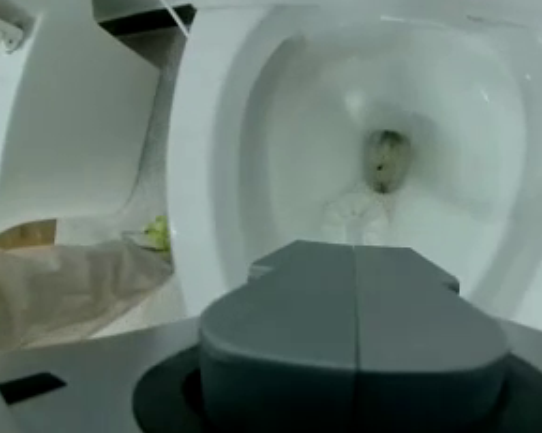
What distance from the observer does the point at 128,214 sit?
2.772 ft

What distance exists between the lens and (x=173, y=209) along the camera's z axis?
0.264 meters

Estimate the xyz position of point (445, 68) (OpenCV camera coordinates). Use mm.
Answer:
(200, -174, 261)

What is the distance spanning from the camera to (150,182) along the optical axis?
31.76 inches

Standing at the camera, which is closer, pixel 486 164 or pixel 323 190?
pixel 486 164

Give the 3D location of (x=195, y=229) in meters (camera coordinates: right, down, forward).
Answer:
(-0.065, 0.012, 0.254)

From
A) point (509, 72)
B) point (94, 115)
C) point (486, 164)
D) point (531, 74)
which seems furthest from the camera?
point (94, 115)

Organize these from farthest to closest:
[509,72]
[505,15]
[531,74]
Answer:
1. [509,72]
2. [531,74]
3. [505,15]

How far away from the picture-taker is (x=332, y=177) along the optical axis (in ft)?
1.290

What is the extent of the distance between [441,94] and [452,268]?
0.217 meters

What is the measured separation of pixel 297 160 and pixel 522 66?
279 millimetres

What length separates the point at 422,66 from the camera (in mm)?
276

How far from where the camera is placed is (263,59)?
0.251 m

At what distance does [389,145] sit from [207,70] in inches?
11.67

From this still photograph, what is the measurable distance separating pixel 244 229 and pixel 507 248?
9.68 inches

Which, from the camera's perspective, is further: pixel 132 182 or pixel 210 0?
pixel 132 182

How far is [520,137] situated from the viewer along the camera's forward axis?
21.4 centimetres

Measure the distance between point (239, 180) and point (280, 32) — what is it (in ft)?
0.485

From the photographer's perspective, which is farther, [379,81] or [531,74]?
[379,81]

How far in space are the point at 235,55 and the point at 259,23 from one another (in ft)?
0.122

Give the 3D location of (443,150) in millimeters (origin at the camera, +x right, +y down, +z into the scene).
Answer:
(227, -83, 322)

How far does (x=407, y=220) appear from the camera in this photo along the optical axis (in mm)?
366

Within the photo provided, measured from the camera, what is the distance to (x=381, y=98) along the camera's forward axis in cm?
34.2
